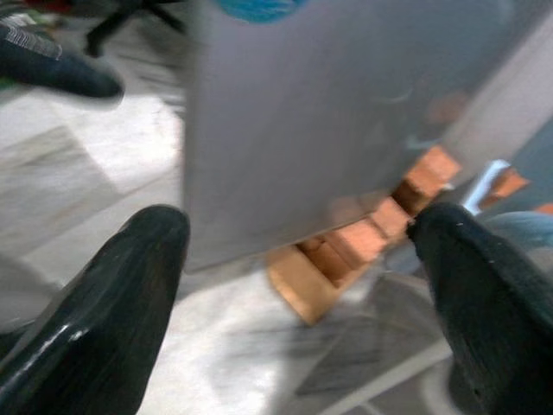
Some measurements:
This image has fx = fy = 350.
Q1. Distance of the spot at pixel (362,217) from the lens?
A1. approximately 790 millimeters

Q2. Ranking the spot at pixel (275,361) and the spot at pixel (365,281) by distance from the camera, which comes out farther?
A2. the spot at pixel (365,281)

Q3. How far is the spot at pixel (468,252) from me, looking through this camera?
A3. approximately 74 millimeters

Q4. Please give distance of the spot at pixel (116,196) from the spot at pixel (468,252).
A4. approximately 942 millimeters

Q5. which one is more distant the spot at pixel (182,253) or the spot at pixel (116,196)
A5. the spot at pixel (116,196)

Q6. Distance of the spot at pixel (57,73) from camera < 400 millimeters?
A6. yes

